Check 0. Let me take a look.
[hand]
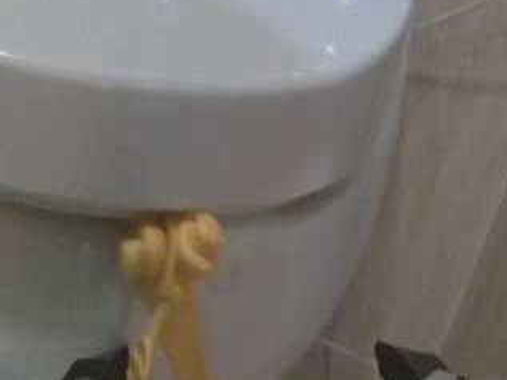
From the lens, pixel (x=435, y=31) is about 77cm away.
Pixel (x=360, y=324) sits 86cm from the camera.
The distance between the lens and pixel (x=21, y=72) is 16cm.
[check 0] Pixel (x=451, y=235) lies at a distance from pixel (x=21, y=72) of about 74cm.
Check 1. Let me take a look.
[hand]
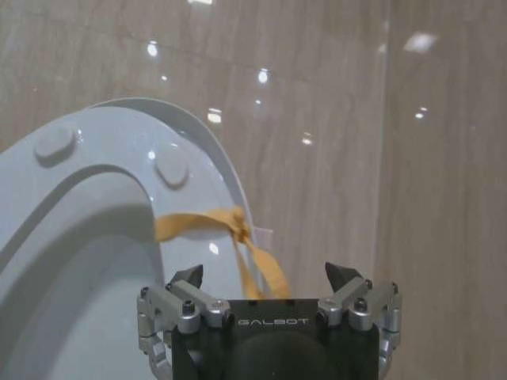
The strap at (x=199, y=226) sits 27cm from the camera.
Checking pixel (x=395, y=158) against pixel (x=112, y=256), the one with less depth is pixel (x=112, y=256).
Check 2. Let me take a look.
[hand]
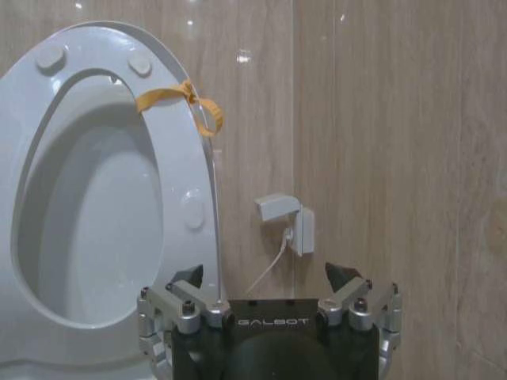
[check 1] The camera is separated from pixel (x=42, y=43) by 64cm.
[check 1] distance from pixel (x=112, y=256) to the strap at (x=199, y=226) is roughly 14cm
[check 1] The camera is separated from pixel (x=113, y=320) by 31cm.
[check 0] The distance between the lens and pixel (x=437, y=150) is 79cm.
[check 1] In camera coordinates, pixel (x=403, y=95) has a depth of 63cm.
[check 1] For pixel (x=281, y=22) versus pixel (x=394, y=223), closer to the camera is pixel (x=394, y=223).
